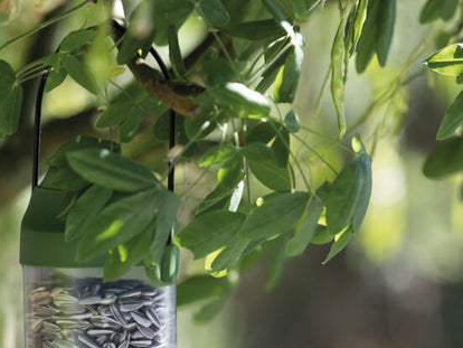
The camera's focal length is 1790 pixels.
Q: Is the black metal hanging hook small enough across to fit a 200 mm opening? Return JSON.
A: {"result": true}
